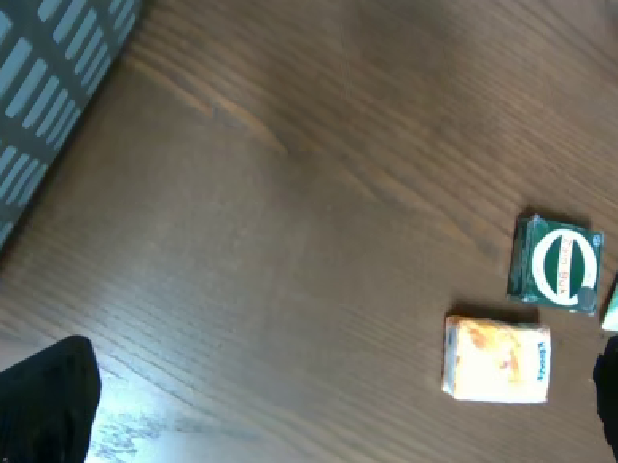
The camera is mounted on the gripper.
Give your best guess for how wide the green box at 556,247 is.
6.5 cm.

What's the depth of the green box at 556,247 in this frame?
38.2 cm.

